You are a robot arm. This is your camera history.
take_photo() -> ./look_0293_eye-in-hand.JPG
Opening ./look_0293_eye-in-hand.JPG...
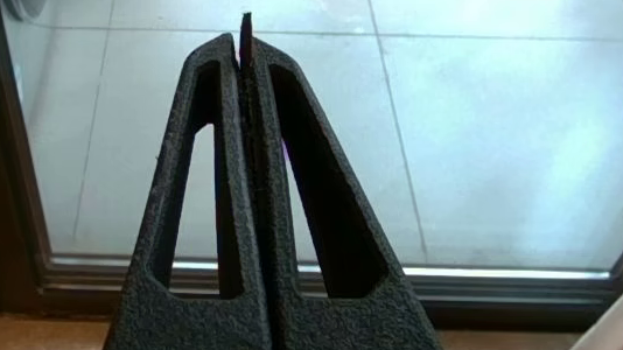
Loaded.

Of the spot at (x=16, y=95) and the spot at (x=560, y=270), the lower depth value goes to the spot at (x=16, y=95).
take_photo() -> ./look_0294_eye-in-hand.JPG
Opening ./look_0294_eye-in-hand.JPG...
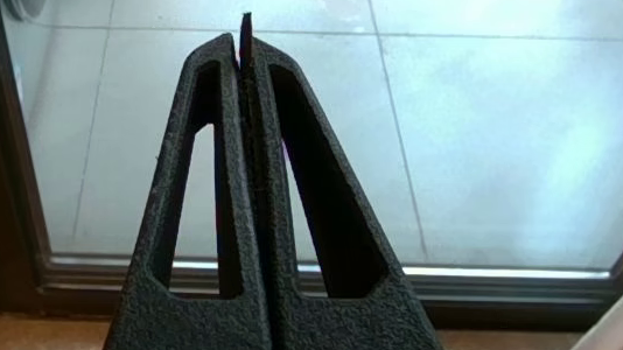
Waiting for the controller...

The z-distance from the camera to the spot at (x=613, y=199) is 42.9 inches.
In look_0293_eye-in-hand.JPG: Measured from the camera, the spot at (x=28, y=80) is 32.5 inches away.
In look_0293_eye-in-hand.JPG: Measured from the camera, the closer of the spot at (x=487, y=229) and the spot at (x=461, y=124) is the spot at (x=461, y=124).
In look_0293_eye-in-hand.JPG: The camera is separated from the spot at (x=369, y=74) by 34.3 inches.
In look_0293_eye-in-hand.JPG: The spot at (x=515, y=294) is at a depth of 46.4 inches.
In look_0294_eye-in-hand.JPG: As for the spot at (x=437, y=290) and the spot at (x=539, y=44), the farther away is the spot at (x=437, y=290).
